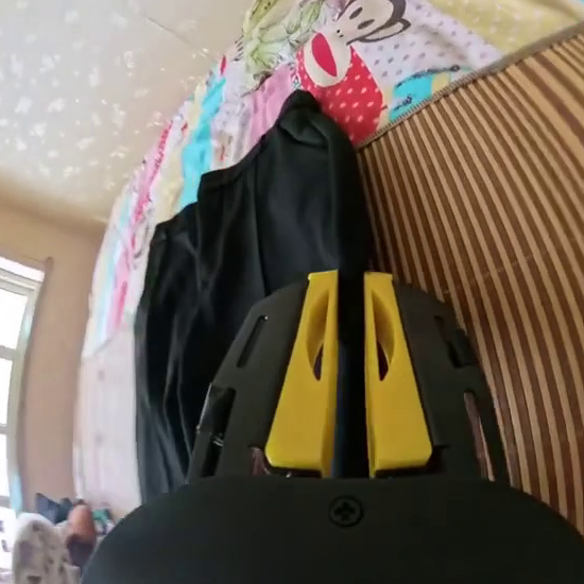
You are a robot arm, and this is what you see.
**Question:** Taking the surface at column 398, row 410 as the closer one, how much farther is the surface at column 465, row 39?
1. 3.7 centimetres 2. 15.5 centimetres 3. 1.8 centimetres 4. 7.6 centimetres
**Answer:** 4

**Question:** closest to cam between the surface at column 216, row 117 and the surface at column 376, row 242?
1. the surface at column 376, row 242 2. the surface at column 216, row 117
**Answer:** 1

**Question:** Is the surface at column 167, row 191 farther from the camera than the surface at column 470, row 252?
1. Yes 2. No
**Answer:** 1

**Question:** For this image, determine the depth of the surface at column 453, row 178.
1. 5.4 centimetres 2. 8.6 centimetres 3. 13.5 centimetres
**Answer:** 3

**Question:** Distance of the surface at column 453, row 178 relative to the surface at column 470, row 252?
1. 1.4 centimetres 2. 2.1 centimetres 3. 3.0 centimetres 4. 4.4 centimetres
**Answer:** 4

